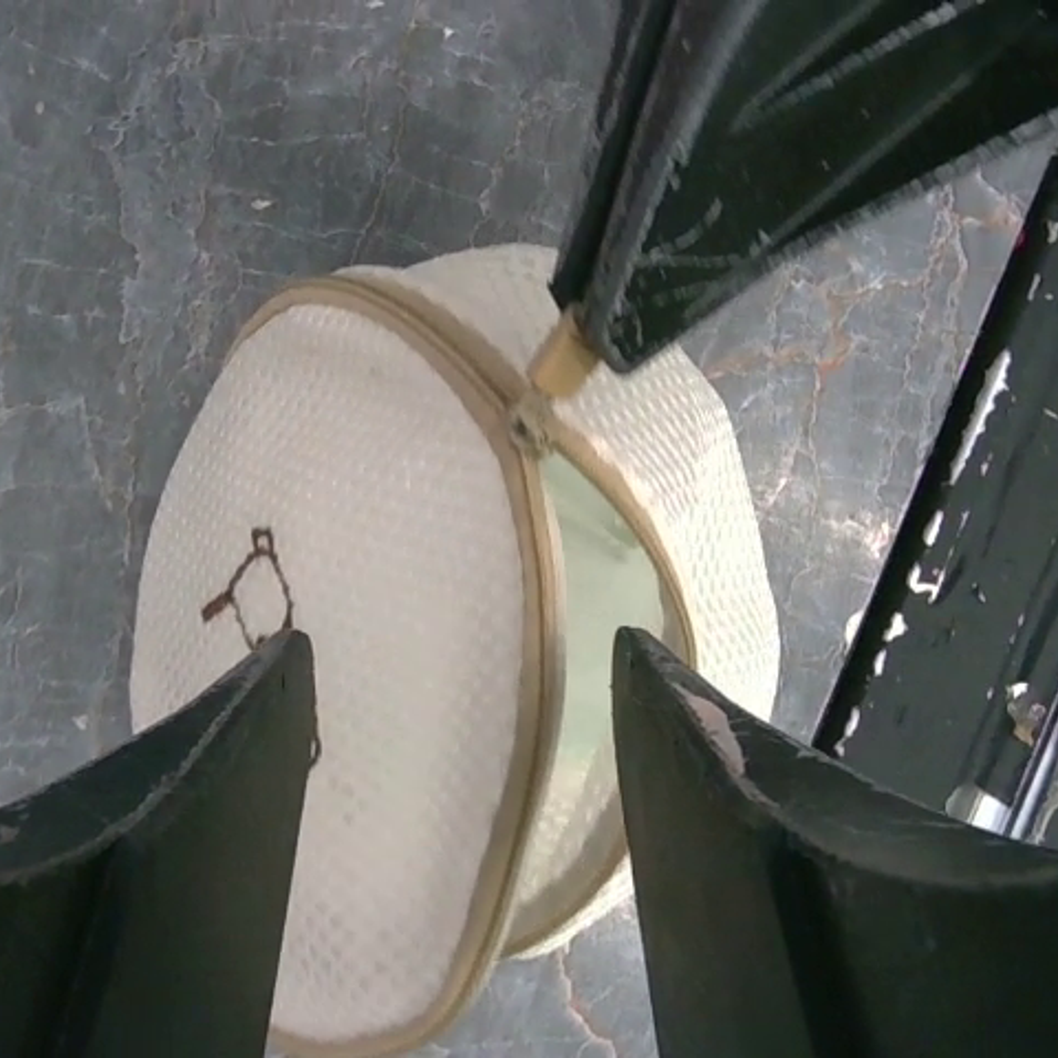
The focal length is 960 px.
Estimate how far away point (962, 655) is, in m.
0.301
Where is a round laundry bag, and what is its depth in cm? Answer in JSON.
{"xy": [413, 512], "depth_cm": 16.7}
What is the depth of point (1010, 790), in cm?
30.0
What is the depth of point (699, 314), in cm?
13.7
